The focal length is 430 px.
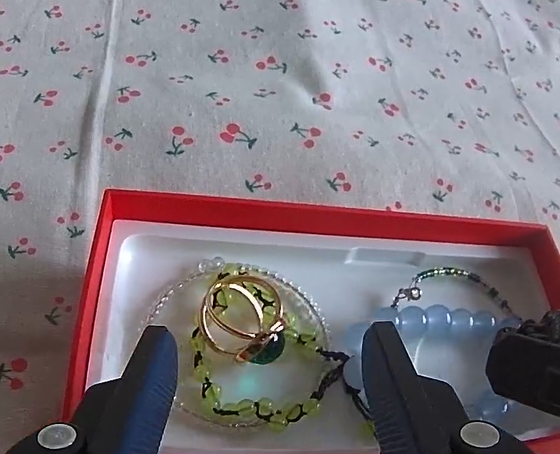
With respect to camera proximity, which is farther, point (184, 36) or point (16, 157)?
point (184, 36)

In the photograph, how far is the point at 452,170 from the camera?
275 millimetres

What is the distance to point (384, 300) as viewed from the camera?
0.19 metres

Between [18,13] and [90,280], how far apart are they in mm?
234

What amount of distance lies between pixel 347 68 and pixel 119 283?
21.6 cm

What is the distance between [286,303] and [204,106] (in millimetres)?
131

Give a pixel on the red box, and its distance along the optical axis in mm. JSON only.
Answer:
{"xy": [315, 212], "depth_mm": 185}

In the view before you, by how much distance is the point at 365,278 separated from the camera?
0.19 metres

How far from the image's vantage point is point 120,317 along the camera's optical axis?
0.534ft

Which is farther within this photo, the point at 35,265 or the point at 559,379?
the point at 35,265

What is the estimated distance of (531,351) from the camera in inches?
5.11

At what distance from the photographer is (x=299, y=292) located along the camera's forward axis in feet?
0.60

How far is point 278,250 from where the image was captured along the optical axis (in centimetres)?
18.9

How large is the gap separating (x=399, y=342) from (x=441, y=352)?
87 millimetres

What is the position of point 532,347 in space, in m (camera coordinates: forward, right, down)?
(0.130, 0.070, 0.034)

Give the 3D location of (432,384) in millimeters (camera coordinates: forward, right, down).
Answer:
(90, 28, 29)

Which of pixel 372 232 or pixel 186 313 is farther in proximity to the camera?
pixel 372 232

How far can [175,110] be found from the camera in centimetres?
26.1
